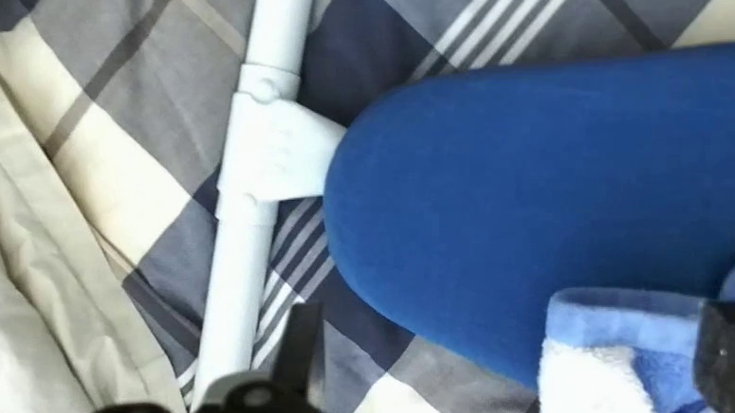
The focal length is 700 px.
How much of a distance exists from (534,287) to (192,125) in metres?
0.202

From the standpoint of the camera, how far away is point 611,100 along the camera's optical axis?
33.5cm

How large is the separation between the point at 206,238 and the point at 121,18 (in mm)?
127

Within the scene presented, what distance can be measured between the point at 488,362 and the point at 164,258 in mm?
188

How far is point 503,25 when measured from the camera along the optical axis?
0.374 metres

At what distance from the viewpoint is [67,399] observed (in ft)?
1.169

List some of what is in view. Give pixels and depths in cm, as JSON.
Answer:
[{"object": "blue ironing board", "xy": [531, 170], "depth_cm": 34.1}, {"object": "white bar", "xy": [236, 275], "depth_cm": 38.6}]

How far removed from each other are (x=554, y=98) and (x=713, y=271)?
0.115m

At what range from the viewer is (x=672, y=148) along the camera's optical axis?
334mm

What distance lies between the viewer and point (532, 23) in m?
0.374

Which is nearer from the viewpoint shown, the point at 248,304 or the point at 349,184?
the point at 349,184

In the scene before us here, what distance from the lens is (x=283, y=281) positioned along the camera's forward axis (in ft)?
1.288

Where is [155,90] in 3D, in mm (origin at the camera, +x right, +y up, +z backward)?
(-115, 63, -385)

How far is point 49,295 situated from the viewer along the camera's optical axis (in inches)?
14.54

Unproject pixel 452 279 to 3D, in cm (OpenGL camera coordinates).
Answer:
(4.4, -3.8, -35.2)

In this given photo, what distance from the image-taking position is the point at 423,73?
0.379 meters

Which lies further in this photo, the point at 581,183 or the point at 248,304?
the point at 248,304
